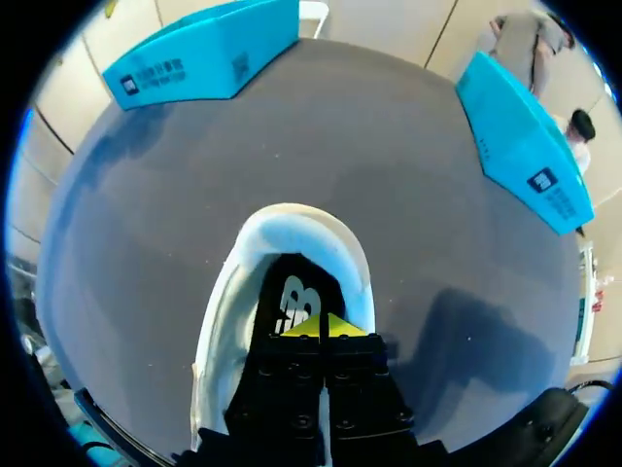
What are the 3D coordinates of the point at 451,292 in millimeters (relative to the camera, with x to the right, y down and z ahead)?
(135, 57, 184)

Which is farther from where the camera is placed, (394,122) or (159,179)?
(394,122)

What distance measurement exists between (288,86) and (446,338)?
396mm

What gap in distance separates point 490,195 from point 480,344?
8.48 inches

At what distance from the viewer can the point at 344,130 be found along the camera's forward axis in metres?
0.227

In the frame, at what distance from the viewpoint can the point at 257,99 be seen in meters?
0.233

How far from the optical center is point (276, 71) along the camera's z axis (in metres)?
0.261

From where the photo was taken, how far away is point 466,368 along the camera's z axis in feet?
0.527

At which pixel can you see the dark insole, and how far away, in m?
(293, 292), 0.125 m

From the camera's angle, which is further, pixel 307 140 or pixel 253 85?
pixel 253 85

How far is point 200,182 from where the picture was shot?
189mm

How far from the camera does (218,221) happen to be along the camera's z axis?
179 millimetres

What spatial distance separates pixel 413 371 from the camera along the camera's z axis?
0.158 metres

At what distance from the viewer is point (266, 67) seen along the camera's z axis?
0.265 meters

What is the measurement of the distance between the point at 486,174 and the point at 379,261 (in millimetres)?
250

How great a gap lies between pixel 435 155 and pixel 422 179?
59mm

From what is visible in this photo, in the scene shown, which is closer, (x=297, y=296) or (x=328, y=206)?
(x=297, y=296)

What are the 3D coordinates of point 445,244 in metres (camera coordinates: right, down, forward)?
(0.133, 0.006, 0.199)
